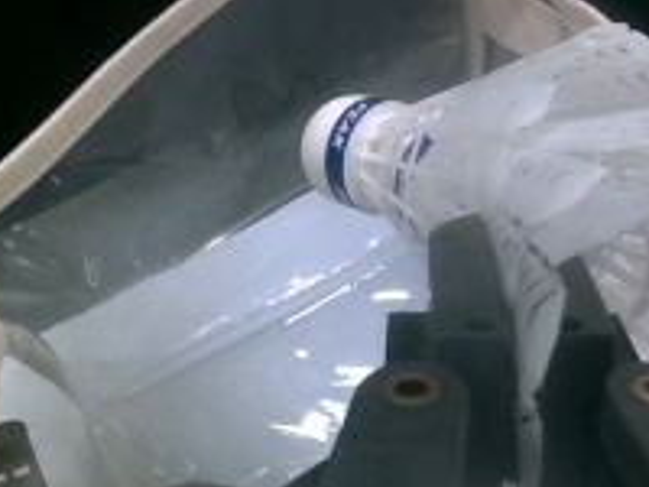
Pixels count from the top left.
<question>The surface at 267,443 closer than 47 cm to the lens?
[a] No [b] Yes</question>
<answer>[b]</answer>
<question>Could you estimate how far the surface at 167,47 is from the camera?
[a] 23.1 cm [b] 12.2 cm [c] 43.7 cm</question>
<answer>[a]</answer>
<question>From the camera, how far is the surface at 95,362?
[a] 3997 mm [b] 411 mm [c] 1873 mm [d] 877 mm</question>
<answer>[b]</answer>
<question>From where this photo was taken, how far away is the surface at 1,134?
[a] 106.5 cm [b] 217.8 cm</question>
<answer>[a]</answer>
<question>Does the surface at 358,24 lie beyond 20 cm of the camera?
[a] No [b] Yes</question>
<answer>[b]</answer>
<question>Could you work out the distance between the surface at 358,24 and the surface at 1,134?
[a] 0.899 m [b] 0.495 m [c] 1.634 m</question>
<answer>[a]</answer>
